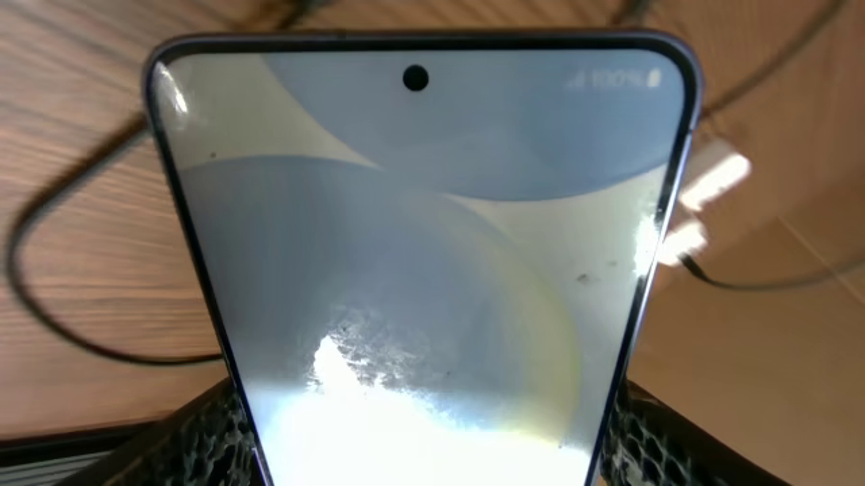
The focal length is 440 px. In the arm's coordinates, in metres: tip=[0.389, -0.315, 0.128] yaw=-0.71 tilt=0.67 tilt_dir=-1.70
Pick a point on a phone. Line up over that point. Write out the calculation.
Phone: pixel (421, 243)
Going straight down, the gripper lands at: (429, 399)
Error right in the image ≈ 0.005 m
Error up in the image ≈ 0.039 m
Image right, in the arm's axes = (cos(yaw), sin(yaw)) = (cos(-0.71), sin(-0.71)) = (0.758, -0.652)
Image up, in the arm's axes = (-sin(yaw), cos(yaw)) = (0.652, 0.758)
Move = error right · image right + error up · image up = 0.005 · (0.758, -0.652) + 0.039 · (0.652, 0.758) = (0.029, 0.026) m
Goal = tip + move = (0.389, -0.315) + (0.029, 0.026) = (0.418, -0.289) m
Length of the move = √(0.029² + 0.026²) = 0.039 m
Already lined up (within 0.02 m)? 0.039 ≥ 0.02, so no
